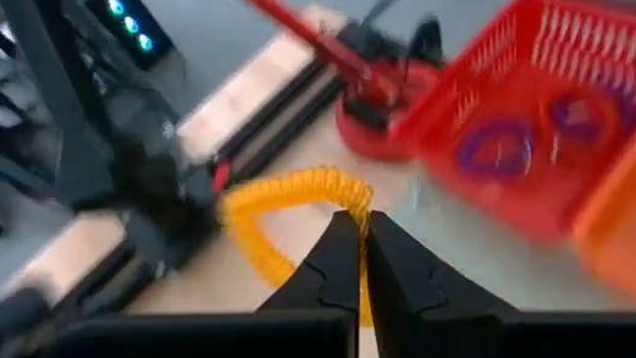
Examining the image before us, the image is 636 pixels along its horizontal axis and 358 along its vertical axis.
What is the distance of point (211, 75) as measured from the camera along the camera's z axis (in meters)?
2.12

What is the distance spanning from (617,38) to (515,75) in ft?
0.21

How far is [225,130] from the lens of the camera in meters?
0.59

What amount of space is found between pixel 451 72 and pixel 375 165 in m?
0.24

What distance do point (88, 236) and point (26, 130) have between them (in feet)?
6.09

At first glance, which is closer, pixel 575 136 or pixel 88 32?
pixel 575 136

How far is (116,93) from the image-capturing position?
6.316ft

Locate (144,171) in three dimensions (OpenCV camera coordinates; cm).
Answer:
(-18.3, -0.8, 42.2)

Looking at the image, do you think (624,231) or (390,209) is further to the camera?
(390,209)

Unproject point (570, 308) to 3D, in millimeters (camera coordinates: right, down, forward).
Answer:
(139, 71, 215)

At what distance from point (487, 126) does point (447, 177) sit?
0.07 metres

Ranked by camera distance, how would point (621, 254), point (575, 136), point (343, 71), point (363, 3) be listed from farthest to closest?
point (363, 3) > point (343, 71) > point (575, 136) > point (621, 254)

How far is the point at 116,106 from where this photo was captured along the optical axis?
1893mm

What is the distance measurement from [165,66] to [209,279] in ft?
6.95

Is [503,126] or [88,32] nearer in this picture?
[503,126]

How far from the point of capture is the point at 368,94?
1.464 ft

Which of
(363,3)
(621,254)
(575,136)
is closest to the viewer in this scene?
(621,254)

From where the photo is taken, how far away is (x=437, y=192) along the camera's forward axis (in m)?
0.27

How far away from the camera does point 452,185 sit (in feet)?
0.79

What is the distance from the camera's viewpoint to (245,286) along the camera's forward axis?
458 mm

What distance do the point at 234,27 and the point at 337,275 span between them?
2.44m

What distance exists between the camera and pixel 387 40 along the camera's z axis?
0.55 meters

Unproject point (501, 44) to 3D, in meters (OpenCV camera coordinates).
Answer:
(0.130, -0.095, 0.272)
